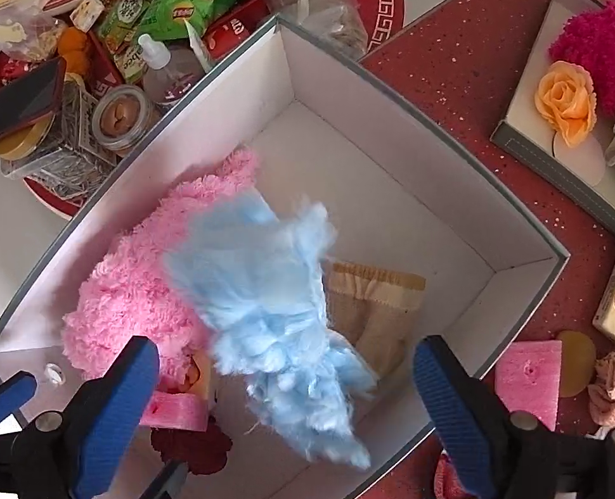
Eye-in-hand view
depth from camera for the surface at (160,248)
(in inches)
About 7.9 inches from the camera.
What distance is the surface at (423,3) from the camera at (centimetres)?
The surface at (423,3) sits about 88.5 centimetres away.
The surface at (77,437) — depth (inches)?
Roughly 2.6 inches from the viewpoint.
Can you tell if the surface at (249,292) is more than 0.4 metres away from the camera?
nope
